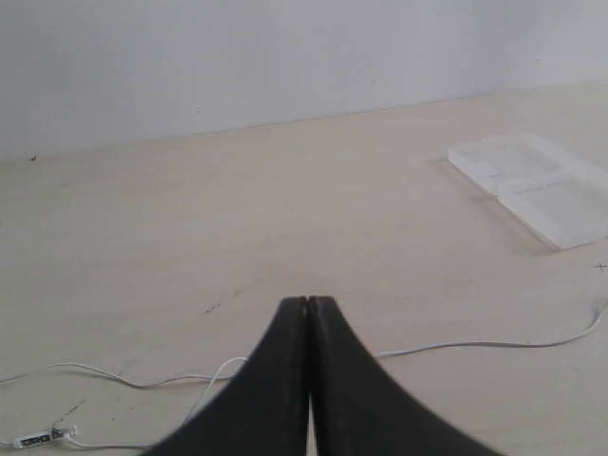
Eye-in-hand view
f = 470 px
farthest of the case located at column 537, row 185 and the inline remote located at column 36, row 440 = case
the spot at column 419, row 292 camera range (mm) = 381
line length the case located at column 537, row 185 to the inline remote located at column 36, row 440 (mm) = 491
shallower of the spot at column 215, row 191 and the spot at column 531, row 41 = spot at column 215, row 191
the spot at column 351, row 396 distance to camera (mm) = 73
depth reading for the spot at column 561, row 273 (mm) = 388
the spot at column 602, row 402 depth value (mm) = 291
